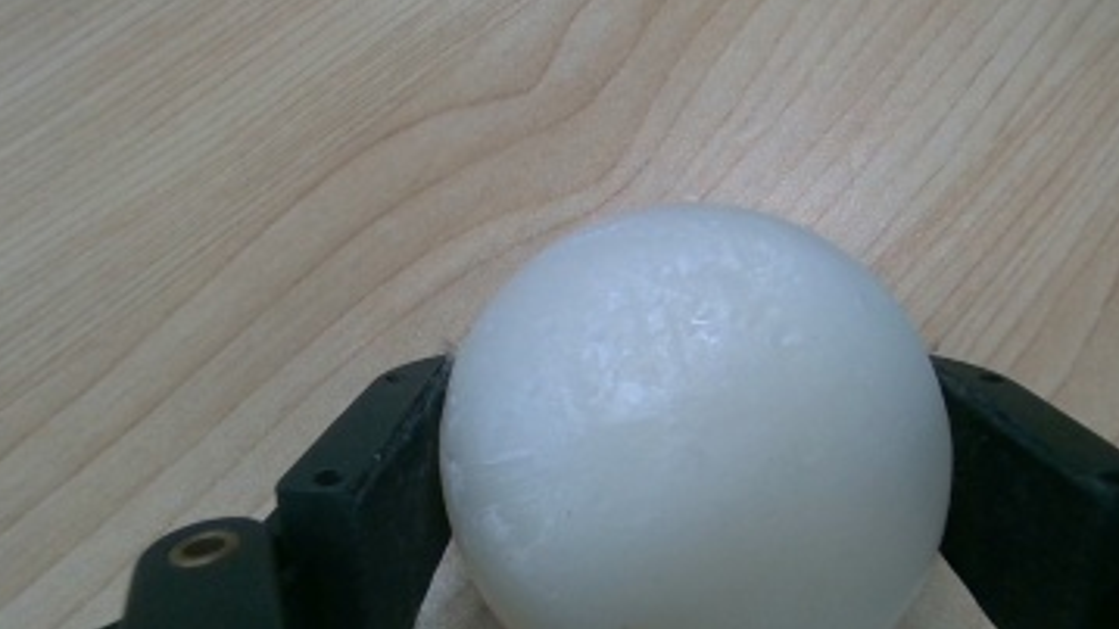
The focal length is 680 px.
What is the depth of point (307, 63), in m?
0.14
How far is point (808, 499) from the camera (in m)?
0.07
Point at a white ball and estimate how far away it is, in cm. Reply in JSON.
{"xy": [696, 431], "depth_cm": 7.0}
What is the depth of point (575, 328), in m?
0.08
